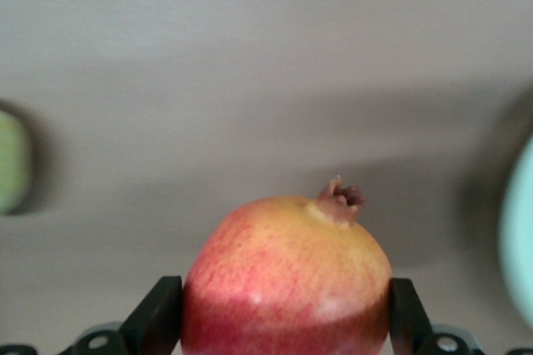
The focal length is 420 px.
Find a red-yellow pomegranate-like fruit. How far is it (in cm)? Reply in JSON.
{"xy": [286, 314], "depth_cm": 12.5}
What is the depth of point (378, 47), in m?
0.269
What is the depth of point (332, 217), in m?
0.147
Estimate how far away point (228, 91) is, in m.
0.274
